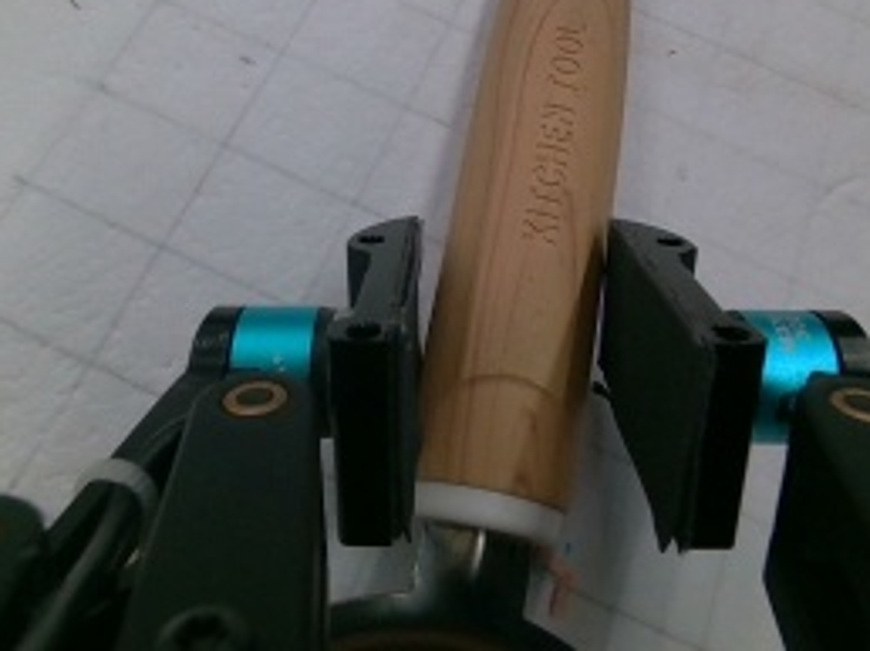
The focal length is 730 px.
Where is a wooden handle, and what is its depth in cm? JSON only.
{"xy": [517, 288], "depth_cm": 8.7}
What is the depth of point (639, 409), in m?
0.08
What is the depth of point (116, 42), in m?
0.12
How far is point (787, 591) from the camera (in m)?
0.07
